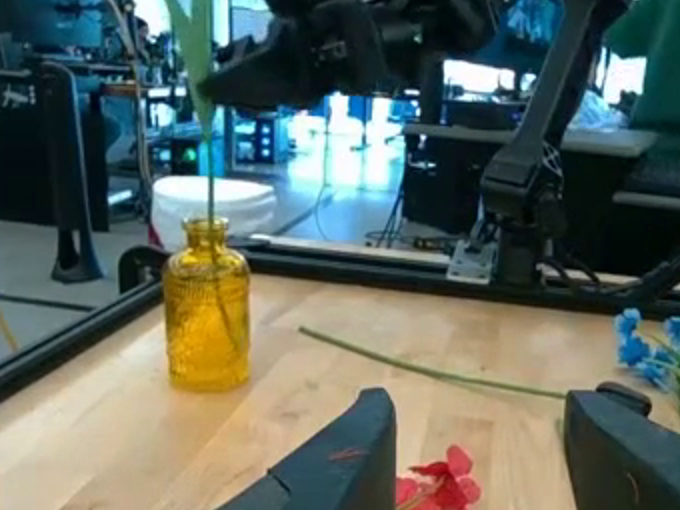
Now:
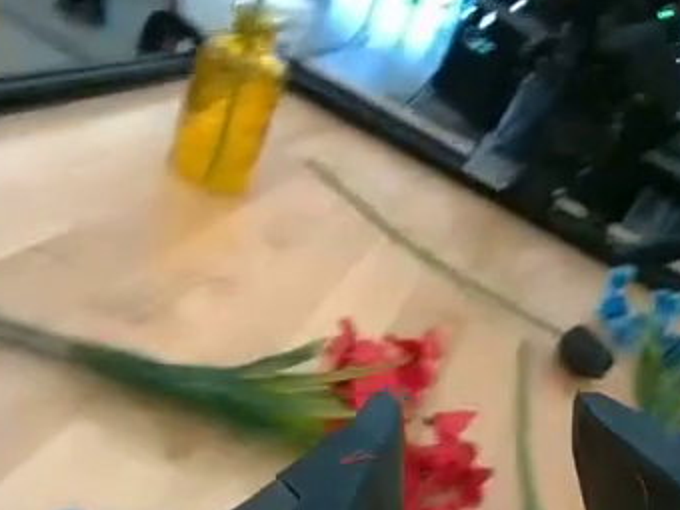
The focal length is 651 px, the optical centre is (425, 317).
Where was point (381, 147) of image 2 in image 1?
[362, 290]
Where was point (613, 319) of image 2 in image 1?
[636, 363]
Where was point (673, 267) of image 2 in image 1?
[676, 291]
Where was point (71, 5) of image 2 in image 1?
[64, 271]
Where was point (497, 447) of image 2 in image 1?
out of view
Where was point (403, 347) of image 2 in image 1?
[432, 472]
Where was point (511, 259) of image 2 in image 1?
[517, 345]
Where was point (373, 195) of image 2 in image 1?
[367, 336]
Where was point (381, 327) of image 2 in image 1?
[411, 459]
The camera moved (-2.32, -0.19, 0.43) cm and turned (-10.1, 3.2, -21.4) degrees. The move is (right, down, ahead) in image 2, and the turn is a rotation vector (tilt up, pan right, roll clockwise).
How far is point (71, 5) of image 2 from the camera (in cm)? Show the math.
Same point in image 1: (64, 271)
Lens distortion: small
Without the rotation = (64, 271) rotated by (10.1, -3.2, 21.4) degrees = (65, 4)
Shift in x = 65 − 71 = -6 px, too small to triangulate
Depth by eye ≈ 323.7 cm
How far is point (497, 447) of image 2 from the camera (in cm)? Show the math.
Same point in image 1: out of view, so can't triangulate
Depth by eye ≈ 38.9 cm
